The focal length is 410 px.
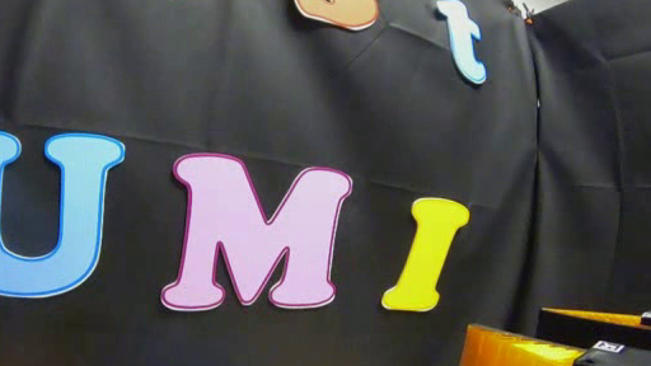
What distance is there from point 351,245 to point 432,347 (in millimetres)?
431

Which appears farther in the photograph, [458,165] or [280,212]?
[458,165]

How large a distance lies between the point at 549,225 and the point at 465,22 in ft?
2.19

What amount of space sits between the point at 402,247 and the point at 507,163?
0.44 m

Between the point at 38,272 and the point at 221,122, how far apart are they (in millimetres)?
426

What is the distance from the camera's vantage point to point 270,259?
73.5 cm

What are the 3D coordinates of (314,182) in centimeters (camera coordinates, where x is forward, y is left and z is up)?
(78.3, 2.0, 0.2)

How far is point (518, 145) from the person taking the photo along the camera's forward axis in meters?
1.08

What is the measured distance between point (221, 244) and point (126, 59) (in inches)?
15.96

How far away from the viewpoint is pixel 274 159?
744 mm

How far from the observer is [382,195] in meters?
0.86

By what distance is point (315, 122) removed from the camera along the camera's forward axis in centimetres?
79.2

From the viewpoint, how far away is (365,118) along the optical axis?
849mm

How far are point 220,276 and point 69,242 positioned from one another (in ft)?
0.89

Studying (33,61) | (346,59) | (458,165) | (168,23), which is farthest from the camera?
(458,165)

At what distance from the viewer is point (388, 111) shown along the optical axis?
0.88m

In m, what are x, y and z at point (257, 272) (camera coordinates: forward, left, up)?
(0.722, 0.120, -0.184)

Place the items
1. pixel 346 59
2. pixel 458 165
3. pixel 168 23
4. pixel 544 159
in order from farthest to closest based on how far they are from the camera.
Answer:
pixel 544 159 > pixel 458 165 > pixel 346 59 > pixel 168 23

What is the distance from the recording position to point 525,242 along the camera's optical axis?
41.86 inches

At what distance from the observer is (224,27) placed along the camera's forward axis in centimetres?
70.9

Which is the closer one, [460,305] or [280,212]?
[280,212]

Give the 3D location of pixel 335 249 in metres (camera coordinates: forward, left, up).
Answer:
(0.810, -0.021, -0.148)

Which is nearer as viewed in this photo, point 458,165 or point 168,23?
point 168,23
